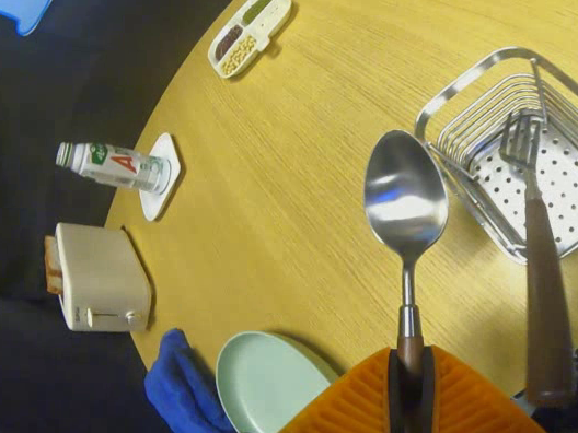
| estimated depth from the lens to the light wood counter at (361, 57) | 13 in |
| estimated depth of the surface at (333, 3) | 16 in |
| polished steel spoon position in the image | (406, 205) |
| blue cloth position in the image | (184, 394) |
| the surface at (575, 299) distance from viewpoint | 6 in |
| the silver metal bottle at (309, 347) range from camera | No silver metal bottle in this image |
